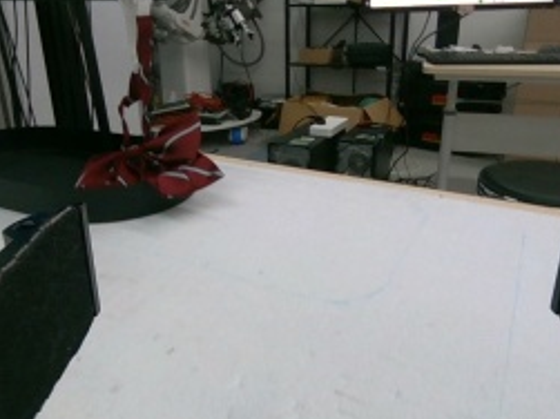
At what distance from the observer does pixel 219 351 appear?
0.245 m

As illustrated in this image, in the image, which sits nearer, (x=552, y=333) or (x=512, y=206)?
(x=552, y=333)

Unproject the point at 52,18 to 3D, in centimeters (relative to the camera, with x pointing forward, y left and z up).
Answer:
(131.7, 63.1, 52.9)

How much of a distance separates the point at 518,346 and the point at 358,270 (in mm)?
104

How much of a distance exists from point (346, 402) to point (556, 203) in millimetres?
1009

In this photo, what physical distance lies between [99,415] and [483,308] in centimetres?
20.5

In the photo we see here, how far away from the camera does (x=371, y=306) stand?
0.278 meters

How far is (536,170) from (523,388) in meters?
1.144

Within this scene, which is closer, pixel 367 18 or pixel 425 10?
pixel 425 10

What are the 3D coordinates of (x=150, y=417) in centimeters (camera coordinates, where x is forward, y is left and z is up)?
(20.5, 5.5, -8.8)

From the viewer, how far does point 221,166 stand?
534mm

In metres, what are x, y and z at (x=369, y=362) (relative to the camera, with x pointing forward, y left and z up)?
(0.233, -0.042, -0.073)

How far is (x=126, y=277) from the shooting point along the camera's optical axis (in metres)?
0.312

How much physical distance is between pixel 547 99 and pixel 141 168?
7.341ft

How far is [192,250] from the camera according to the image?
345mm

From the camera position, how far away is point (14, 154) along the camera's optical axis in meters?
0.566

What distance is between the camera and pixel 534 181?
114.8 cm

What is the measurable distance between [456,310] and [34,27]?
1.487 meters

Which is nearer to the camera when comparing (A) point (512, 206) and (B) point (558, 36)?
(A) point (512, 206)

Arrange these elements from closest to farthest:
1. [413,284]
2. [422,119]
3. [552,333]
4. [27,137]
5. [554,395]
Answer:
[554,395] → [552,333] → [413,284] → [27,137] → [422,119]

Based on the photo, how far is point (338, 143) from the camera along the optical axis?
73.71 inches

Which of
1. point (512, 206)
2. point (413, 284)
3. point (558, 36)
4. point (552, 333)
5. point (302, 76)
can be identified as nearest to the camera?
point (552, 333)

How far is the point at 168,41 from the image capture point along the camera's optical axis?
320.2 cm
